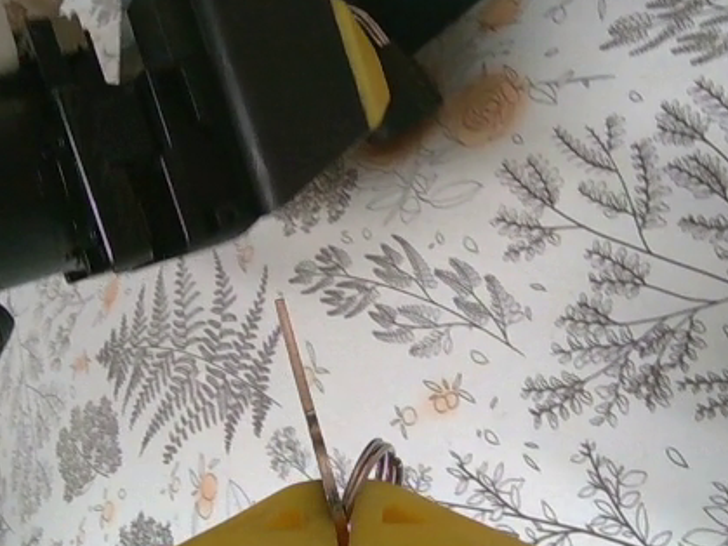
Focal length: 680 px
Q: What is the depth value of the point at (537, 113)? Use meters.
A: ~0.216 m.
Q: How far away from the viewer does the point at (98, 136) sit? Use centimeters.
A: ~14.5 cm.
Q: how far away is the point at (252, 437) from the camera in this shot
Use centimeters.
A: ~26.5 cm.
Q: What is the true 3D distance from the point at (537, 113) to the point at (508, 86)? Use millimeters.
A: ~18 mm.
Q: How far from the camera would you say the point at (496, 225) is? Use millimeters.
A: ~215 mm.
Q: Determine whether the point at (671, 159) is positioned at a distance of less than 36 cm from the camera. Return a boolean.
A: True
